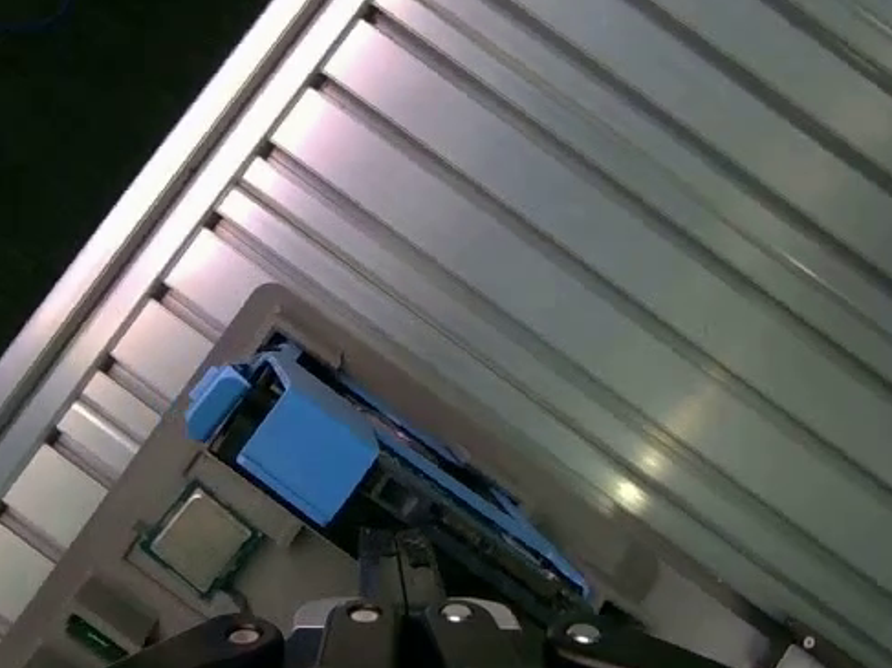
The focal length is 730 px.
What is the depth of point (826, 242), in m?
0.328
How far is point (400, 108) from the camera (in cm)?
32.9
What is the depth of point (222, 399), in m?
0.161
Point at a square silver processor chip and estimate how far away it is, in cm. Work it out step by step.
Position in the image: (200, 540)
Endpoints: (169, 516), (234, 567)
Apparent size = sqrt((234 - 169)^2 + (567 - 516)^2) = 83 px
Physical size: about 3.4 cm
Distance from the camera = focal length * physical size / apparent size = 730 * 3.4 / 83 = 29.9 cm
